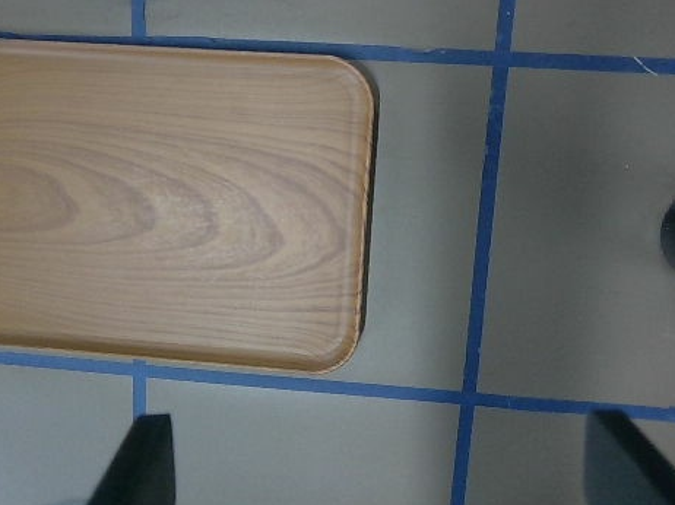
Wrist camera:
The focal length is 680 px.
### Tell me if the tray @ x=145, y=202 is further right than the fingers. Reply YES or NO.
NO

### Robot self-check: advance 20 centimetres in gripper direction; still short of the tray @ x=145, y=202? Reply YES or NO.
YES

